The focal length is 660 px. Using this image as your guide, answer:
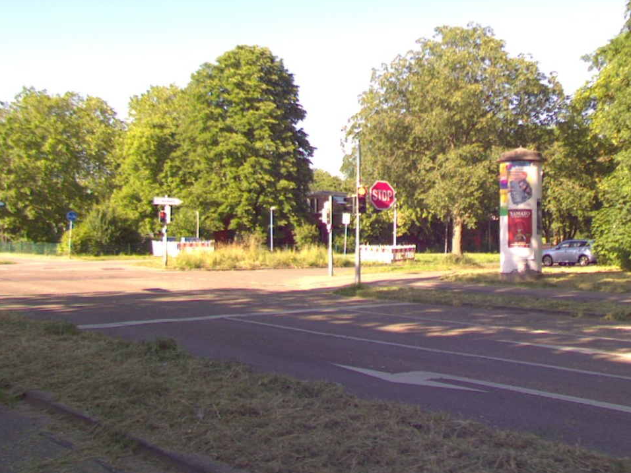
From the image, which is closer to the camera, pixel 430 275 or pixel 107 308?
pixel 107 308

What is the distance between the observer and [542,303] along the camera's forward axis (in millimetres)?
14687

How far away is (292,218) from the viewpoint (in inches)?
2213

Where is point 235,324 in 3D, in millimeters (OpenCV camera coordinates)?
(-1358, 1492, 11791)

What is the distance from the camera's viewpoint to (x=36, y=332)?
32.1ft

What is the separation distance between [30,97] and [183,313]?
249ft

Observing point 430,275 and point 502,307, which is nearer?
point 502,307

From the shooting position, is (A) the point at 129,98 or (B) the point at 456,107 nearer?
(B) the point at 456,107

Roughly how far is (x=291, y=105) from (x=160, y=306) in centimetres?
4631

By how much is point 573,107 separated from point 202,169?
33.2 m

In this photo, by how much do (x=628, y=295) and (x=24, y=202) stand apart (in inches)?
1953

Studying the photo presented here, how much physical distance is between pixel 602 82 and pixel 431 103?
26.7 feet

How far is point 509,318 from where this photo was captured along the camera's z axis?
508 inches

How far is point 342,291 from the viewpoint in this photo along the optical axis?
766 inches

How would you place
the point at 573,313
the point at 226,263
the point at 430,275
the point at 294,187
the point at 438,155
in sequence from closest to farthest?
1. the point at 573,313
2. the point at 430,275
3. the point at 438,155
4. the point at 226,263
5. the point at 294,187

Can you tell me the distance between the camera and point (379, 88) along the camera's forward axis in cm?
3054

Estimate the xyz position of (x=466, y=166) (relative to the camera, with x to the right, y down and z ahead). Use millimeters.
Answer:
(6024, -2698, 25617)

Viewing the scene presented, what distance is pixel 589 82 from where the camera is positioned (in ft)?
96.1

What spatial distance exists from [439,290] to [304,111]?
142 ft

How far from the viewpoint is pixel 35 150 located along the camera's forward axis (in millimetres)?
58481

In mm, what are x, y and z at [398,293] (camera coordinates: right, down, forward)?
(2342, 1543, 18246)

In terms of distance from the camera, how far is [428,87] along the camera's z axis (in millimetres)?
27556

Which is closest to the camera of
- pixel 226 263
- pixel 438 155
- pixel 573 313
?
pixel 573 313
